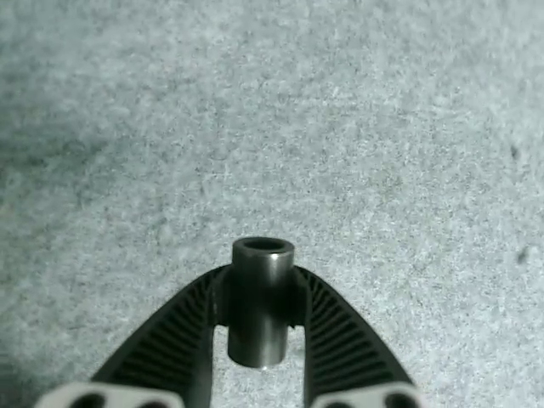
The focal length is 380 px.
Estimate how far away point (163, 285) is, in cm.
23.2
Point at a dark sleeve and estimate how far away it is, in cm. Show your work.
Location: (259, 302)
Endpoints: (258, 367), (262, 237)
Apparent span = √((262 − 258)² + (367 − 237)²) = 130 px
Actual span ≈ 4.1 cm
Depth = focal length × actual span ÷ apparent span = 380 × 4.1 ÷ 130 = 12.0 cm
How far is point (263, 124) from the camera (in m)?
0.249
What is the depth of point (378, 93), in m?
0.271
